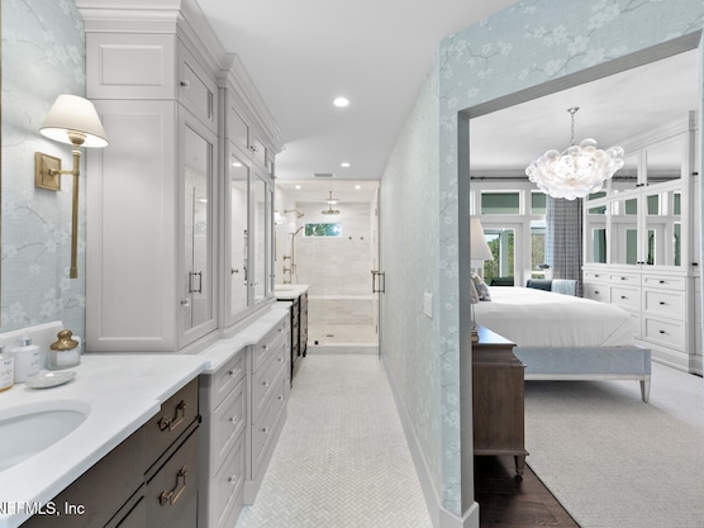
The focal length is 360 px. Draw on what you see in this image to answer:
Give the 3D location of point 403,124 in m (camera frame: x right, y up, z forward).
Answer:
(0.41, 1.11, 2.83)

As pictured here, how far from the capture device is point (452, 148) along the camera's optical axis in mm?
1701

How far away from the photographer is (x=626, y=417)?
9.59 feet

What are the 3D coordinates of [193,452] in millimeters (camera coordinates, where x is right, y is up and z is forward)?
(-593, -703, 1327)

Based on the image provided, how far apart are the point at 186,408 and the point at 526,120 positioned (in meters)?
4.26

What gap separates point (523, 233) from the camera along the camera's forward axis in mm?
6183

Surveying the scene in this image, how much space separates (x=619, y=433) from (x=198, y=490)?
290cm

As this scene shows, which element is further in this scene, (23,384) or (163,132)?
(163,132)

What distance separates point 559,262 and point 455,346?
5.09 metres

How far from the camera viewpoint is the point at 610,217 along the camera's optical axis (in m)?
5.04

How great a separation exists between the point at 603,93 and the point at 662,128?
1565mm

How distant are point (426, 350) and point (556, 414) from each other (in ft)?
5.62

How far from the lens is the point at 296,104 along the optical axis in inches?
97.5

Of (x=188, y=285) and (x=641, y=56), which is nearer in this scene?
(x=641, y=56)

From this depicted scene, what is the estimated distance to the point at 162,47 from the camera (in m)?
1.49

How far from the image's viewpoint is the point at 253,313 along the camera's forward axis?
2.45 meters

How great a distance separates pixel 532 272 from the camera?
6172 mm

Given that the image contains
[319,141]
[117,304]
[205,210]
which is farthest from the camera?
[319,141]

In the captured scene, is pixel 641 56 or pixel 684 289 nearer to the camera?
pixel 641 56

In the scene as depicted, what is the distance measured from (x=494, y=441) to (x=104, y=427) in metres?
2.08

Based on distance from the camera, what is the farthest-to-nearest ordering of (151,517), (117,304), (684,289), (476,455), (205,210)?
(684,289), (476,455), (205,210), (117,304), (151,517)

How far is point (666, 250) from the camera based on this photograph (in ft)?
14.0

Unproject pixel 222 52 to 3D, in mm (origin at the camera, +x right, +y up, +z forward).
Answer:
(-662, 1077, 1806)
